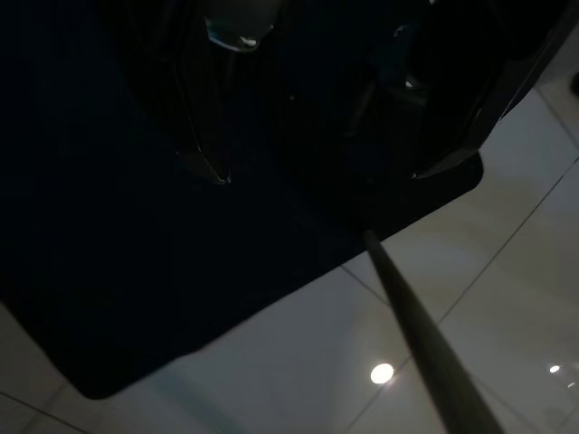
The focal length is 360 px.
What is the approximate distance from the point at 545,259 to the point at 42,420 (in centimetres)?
115.0

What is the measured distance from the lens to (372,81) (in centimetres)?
66.9

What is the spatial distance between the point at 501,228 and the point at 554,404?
54.5 centimetres

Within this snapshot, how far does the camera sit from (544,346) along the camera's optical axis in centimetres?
90.5

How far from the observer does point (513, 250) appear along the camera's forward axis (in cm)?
82.9

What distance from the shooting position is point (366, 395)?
32.45 inches

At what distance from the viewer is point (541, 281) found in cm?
86.4

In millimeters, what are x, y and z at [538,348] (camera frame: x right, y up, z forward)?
(632, -317, 903)

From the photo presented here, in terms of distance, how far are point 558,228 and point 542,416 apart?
51.8 centimetres

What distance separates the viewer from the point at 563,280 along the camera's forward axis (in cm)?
87.8

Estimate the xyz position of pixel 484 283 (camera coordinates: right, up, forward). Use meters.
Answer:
(0.450, -0.138, 0.825)

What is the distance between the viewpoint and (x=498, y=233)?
2.658 ft

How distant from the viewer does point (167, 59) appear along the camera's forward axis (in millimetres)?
64

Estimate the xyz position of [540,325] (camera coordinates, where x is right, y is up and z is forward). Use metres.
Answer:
(0.627, -0.253, 0.889)

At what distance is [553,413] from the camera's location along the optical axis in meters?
0.960
